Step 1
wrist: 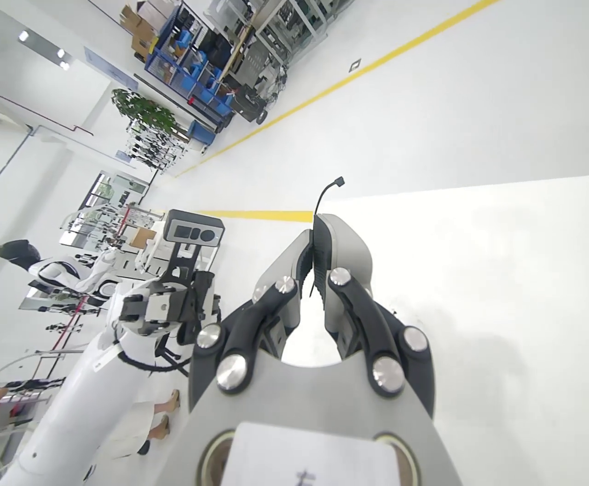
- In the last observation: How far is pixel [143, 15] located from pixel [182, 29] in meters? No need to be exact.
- around 0.6 metres
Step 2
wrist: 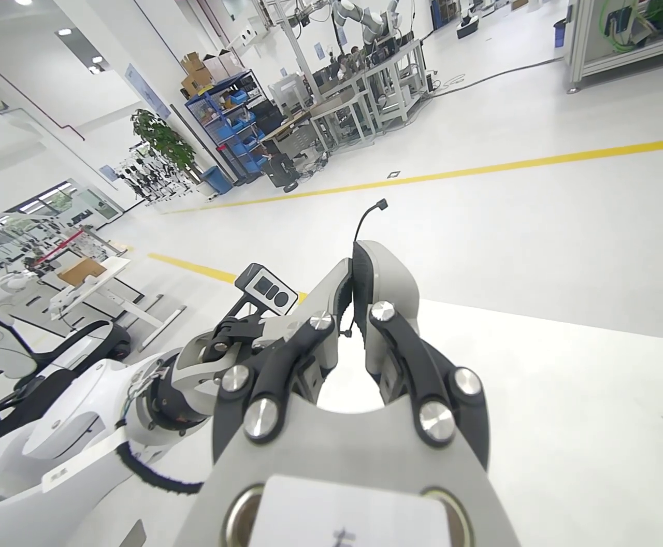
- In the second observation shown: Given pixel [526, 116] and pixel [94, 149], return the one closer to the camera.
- pixel [526, 116]
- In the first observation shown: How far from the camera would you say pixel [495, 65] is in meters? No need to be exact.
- around 1.1 metres
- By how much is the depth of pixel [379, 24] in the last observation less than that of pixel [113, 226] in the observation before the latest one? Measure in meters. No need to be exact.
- 1.8 metres
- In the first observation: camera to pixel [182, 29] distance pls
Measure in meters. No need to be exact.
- around 3.7 metres
